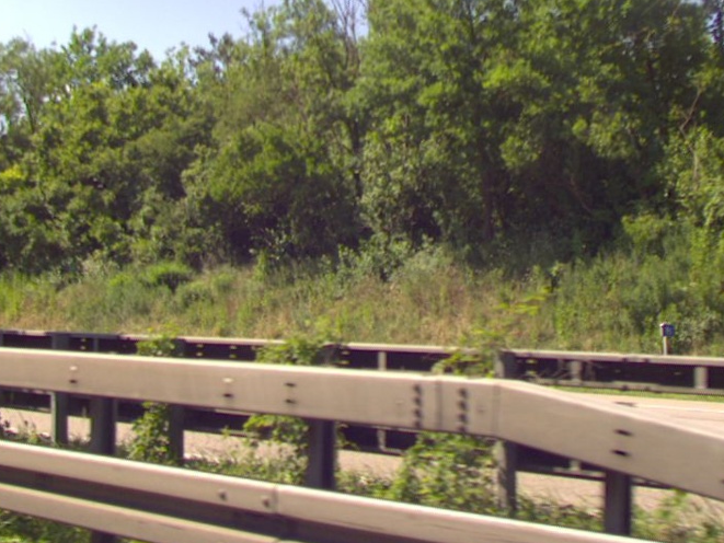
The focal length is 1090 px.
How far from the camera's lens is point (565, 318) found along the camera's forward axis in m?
29.2

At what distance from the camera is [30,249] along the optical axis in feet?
151

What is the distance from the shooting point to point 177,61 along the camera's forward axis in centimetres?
6545

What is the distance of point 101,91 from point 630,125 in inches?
1327

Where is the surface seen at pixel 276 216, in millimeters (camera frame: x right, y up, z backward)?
(-3430, 2136, -42829)

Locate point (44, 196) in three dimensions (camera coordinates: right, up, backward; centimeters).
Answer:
(-1396, 320, -4700)

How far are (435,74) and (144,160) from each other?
15071 millimetres

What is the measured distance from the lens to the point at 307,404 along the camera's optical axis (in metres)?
17.8

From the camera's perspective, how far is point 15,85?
5154 cm

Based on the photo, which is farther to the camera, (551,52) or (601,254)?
(551,52)

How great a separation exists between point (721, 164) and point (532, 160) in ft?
21.7

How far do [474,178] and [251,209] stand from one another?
12748 millimetres

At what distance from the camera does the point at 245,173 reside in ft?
134

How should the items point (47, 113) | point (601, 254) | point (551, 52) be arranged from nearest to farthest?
point (601, 254) < point (551, 52) < point (47, 113)

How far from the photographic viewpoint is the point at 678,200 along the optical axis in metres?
32.9

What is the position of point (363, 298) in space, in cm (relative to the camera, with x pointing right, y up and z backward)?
(-4, -84, -3480)

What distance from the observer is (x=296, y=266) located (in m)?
39.6

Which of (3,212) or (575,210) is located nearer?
(575,210)

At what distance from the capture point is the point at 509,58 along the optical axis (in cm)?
3760

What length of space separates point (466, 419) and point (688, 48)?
27.4m

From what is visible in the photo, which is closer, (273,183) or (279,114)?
(273,183)

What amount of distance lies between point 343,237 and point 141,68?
28710 millimetres

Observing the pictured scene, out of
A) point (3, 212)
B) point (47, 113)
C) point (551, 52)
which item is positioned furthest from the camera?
point (47, 113)
